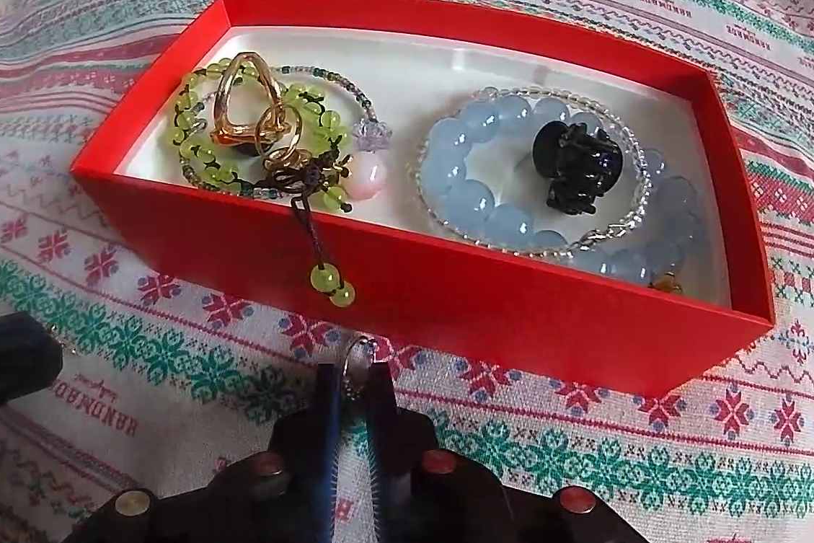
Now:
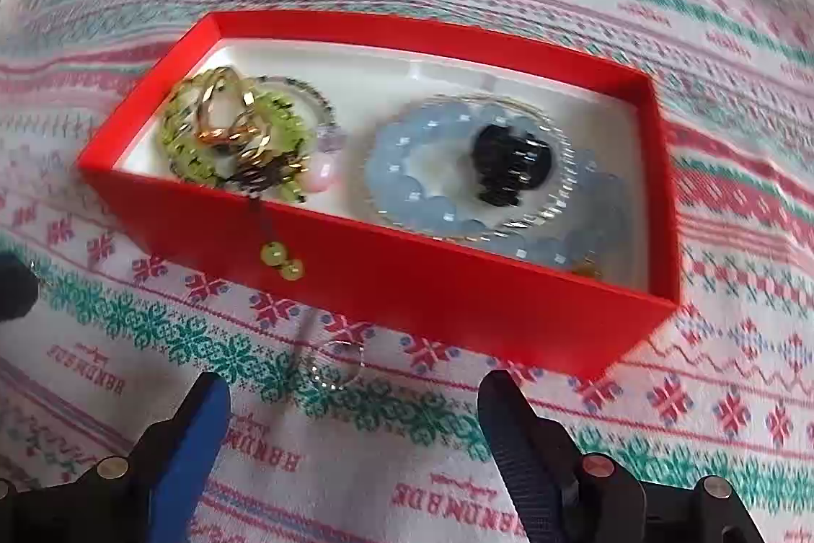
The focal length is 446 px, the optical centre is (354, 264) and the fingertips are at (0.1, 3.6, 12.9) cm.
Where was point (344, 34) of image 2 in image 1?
[374, 19]
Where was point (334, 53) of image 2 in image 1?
[362, 40]
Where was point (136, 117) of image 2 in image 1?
[139, 115]
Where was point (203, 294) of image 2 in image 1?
[225, 318]
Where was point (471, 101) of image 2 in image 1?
[527, 95]
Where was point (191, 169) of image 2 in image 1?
[209, 174]
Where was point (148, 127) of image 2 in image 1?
[154, 125]
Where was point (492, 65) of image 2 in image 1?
[540, 56]
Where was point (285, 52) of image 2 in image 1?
[307, 40]
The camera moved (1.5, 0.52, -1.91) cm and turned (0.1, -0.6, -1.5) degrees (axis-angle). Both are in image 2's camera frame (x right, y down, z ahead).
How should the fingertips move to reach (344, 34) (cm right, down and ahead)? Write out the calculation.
Match in image 1: (374, 19)
Lens distortion: too large to triangulate
Estimated depth ≈ 15.6 cm
Right of the camera ≈ -0.4 cm
Down from the camera ≈ -8.9 cm
Offset = (right, down, depth) - fingertips = (-0.4, -8.9, 15.6) - (0.1, 3.6, 12.9) = (-0.5, -12.5, 2.7) cm
Would the fingertips close on that exact spot? no
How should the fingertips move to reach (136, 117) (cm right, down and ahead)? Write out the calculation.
Match in image 1: (139, 115)
Lens distortion: too large to triangulate
Estimated depth ≈ 14.3 cm
Right of the camera ≈ -8.0 cm
Down from the camera ≈ -5.4 cm
Offset = (right, down, depth) - fingertips = (-8.0, -5.4, 14.3) - (0.1, 3.6, 12.9) = (-8.1, -9.0, 1.4) cm
Would the fingertips close on that exact spot? no
